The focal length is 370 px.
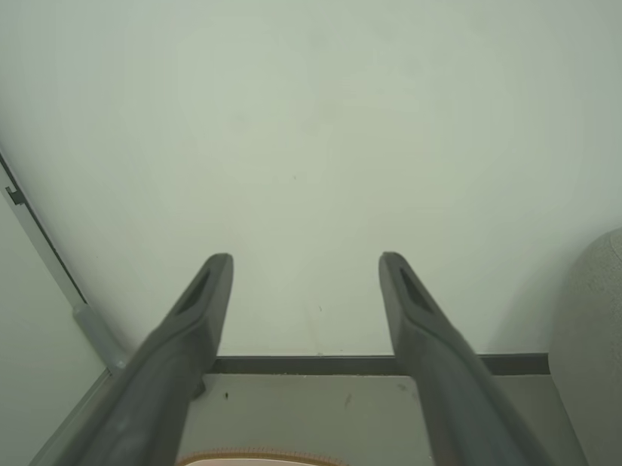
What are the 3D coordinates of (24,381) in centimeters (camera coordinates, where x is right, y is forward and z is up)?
(-54.2, 68.4, -28.1)

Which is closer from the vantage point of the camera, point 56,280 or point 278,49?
point 278,49

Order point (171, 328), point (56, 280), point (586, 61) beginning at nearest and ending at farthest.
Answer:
point (171, 328), point (586, 61), point (56, 280)

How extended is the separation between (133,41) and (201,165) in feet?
0.64

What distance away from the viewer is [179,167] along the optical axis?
63.1cm

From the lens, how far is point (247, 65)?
0.53 metres

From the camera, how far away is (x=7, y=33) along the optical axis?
58.3cm

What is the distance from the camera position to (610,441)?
0.35m

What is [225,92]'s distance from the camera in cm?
55.2

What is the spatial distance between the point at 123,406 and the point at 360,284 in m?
0.61

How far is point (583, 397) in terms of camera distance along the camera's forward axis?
418 mm

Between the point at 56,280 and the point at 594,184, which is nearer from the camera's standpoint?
the point at 594,184

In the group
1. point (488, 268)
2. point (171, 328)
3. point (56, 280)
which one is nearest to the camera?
point (171, 328)

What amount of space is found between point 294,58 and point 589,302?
0.48 metres

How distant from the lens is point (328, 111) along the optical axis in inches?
20.83

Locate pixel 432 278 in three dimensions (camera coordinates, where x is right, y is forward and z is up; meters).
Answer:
(0.203, 0.612, -0.076)

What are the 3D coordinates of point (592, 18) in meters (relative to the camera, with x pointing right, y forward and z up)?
(0.315, 0.407, 0.240)

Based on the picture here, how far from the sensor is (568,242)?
529mm

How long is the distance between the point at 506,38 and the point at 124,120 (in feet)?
1.84

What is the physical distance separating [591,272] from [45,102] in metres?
0.85

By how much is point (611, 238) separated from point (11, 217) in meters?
0.97

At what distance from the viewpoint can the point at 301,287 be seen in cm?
69.2

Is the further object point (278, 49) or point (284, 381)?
point (284, 381)
